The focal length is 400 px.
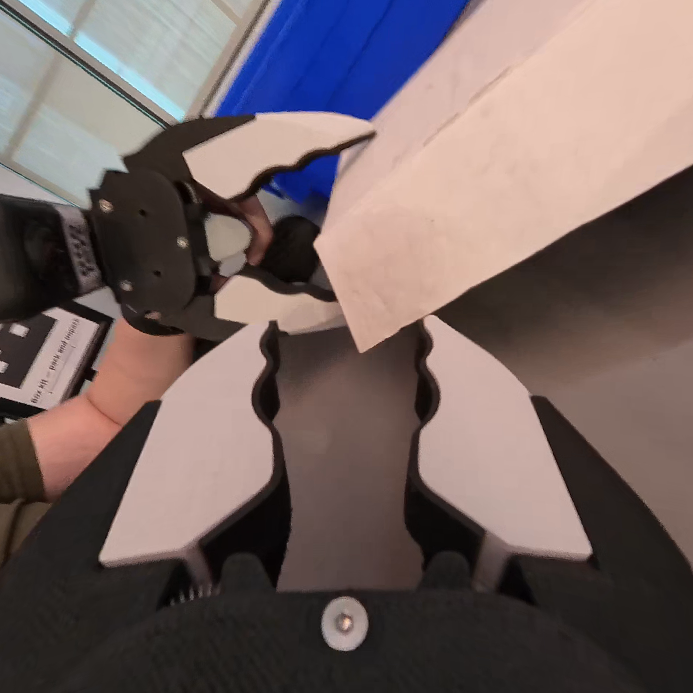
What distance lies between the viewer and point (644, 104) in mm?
93

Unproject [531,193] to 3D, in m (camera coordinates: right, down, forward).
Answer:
(0.051, -0.043, 0.111)

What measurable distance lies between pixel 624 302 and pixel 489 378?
0.070m

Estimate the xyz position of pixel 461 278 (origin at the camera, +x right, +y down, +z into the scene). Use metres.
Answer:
(0.037, -0.022, 0.128)

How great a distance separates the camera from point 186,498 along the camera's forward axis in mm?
71

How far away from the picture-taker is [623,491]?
0.071m

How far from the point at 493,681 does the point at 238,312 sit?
0.196 metres

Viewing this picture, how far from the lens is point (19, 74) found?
7.128ft

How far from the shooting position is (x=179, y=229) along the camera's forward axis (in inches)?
8.04

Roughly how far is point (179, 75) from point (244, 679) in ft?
10.117

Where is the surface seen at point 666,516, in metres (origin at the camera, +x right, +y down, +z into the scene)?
(0.082, 0.043, 0.102)

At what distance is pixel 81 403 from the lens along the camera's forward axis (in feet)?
1.231

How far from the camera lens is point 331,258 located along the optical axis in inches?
6.17

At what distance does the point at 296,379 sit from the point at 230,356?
0.549 ft

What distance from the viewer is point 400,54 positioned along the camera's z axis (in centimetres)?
31.1

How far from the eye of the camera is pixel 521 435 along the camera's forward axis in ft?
0.270
